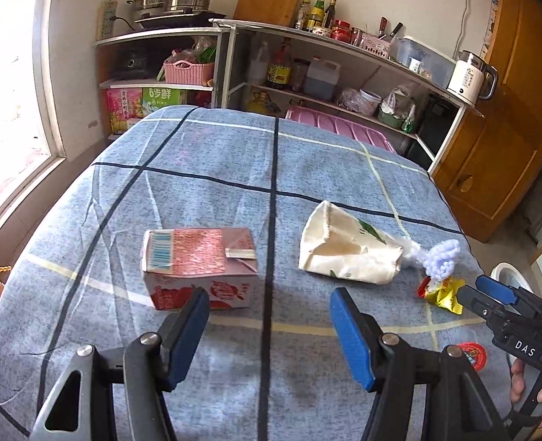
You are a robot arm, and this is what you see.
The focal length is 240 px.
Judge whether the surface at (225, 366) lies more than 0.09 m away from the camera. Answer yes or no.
Yes.
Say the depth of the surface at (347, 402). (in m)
0.123 m.
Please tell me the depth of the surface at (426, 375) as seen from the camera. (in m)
0.053 m.
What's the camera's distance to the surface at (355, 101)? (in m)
1.024 m.
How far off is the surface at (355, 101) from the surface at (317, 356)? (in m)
1.184 m.
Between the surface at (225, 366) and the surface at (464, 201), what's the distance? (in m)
1.532 m.
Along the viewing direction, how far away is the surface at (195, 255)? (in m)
0.134 m.
